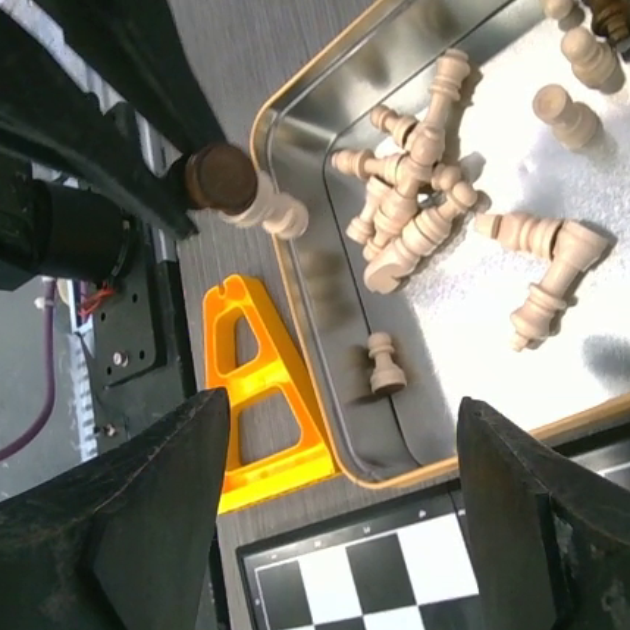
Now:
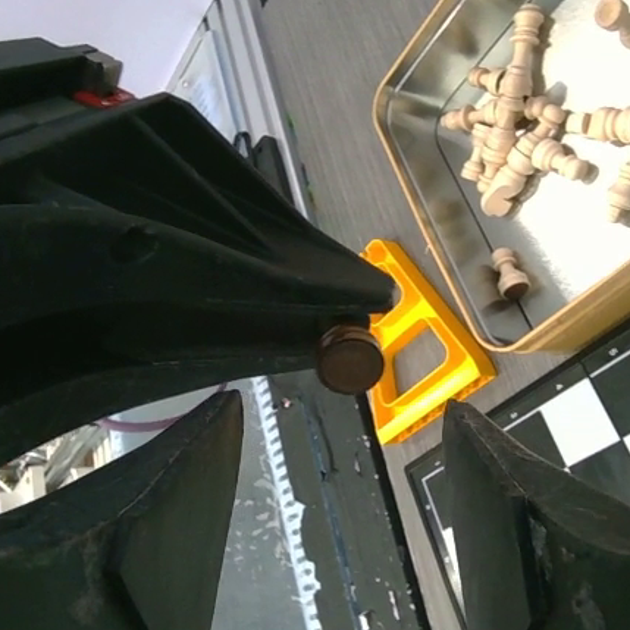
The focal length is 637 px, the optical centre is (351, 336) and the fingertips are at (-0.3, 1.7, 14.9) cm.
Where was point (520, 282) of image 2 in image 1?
[396, 382]
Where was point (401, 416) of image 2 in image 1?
[243, 487]
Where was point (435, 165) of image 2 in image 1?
[316, 205]
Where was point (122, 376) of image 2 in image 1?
out of view
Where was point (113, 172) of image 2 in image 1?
out of view
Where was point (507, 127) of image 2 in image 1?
[408, 195]
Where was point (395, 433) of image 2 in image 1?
[234, 506]
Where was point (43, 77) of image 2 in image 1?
out of view
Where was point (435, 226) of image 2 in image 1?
[303, 283]
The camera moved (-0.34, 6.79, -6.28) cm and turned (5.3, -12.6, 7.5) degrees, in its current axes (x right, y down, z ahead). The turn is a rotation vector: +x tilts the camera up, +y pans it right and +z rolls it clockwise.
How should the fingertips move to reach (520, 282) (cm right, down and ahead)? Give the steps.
Same point in image 1: (396, 382)
Lens distortion: small
Corrected for the turn = (396, 382) rotated by (-5.3, 12.6, -7.5) degrees = (552, 429)
Disparity in y = 429 − 282 = 147 px
Pixels from centre = 429 − 336 = 93 px
Depth = (focal length × move down − pixels from centre × move ahead) / disparity = (637 × 6.79 − 93 × (-6.28)) / 147 = (4325.23 − (-584.04)) / 147 = 4909.27 / 147 = 33.4 cm
Right of the camera = (x − centre x) × depth / focal length = (520 − 351) × 33.4 / 637 = 8.9 cm
Down from the camera = (y − centre y) × depth / focal length = (282 − 336) × 33.4 / 637 = -2.8 cm
From the fingertips = (right, down, depth) − fingertips = (8.9, -2.8, 33.4) − (-0.3, 1.7, 14.9) = (9.2, -4.5, 18.5) cm
Between the fingers? no
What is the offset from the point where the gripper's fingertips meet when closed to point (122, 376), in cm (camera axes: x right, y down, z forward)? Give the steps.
Same point in image 1: out of view, so can't triangulate
Estimated depth ≈ 13.8 cm
Right of the camera = (x − centre x) × depth / focal length = (122 − 351) × 13.8 / 637 = -5.0 cm
Down from the camera = (y − centre y) × depth / focal length = (376 − 336) × 13.8 / 637 = 0.9 cm
From the fingertips = (right, down, depth) − fingertips = (-5.0, 0.9, 13.8) − (-0.3, 1.7, 14.9) = (-4.7, -0.8, -1.1) cm
Between the fingers? maybe
